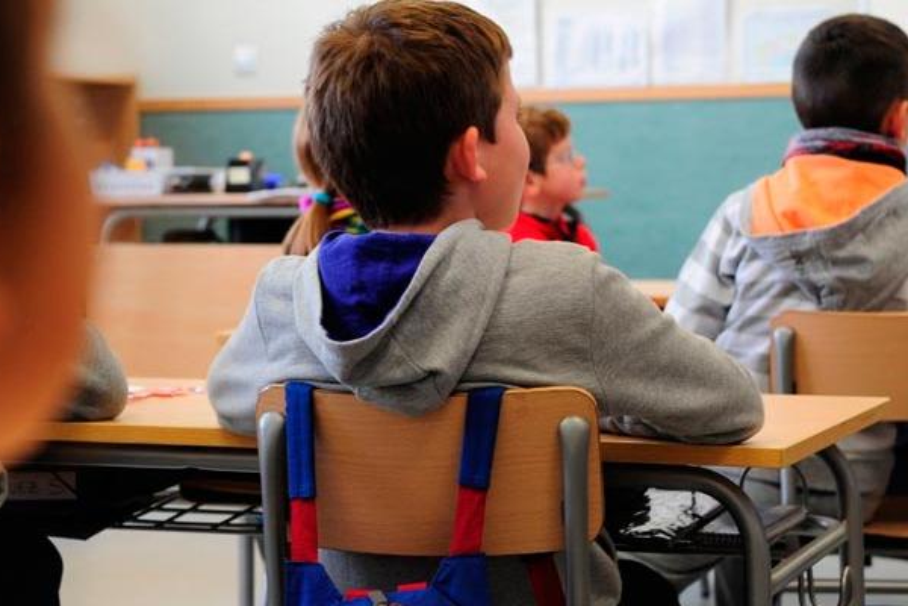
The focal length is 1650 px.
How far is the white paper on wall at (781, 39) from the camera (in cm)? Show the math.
Opposite edges: (741, 15), (832, 15)
Physical size ≈ 36.2 cm
Size in pixels = 832 − 741 = 91 px
Depth = focal length × physical size ÷ size in pixels = 1650 × 36.2 ÷ 91 = 656.4 cm
